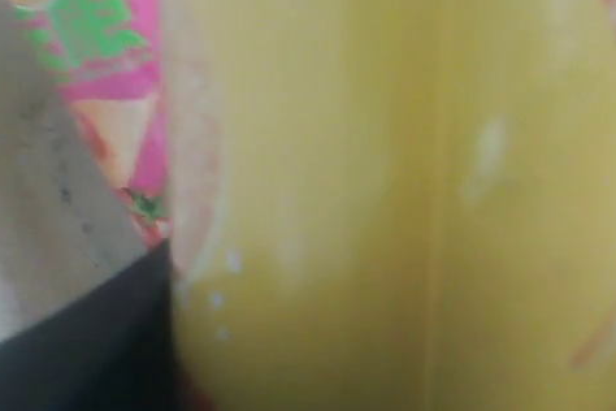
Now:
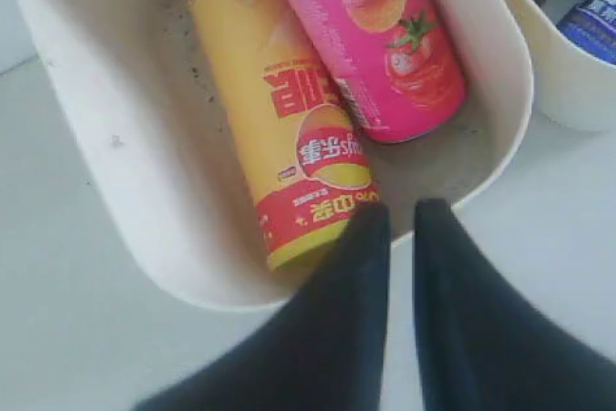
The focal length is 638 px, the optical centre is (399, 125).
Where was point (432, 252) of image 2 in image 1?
on the gripper
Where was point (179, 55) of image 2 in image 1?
[43, 159]
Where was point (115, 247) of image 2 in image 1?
out of view
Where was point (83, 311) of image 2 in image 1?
out of view
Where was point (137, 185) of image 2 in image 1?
out of view
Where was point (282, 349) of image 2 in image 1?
on the gripper
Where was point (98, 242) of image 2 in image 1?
out of view
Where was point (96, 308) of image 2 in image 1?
out of view
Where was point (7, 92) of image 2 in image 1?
out of view
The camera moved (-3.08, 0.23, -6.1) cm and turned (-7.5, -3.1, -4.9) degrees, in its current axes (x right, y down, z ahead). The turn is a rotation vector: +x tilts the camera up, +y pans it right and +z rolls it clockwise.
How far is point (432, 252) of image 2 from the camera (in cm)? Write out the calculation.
In image 1: it moves with the camera, so can't triangulate
Estimated depth ≈ 10.1 cm
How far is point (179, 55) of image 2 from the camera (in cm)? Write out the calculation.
In image 1: (43, 159)
Lens distortion: small
With the camera's turn undone = (43, 159) rotated by (7.5, 3.1, 4.9) degrees = (87, 47)
Disparity in x = 87 - 179 = -92 px
Pixels from centre = 87 - 399 = -312 px
Depth = (focal length · move right - pixels from centre · move ahead) / disparity = (638 · (-3.08) - (-312) · (-6.1)) / (-92) = (-1965.04 - 1903.2) / (-92) = -3868.24 / (-92) = 42.0 cm
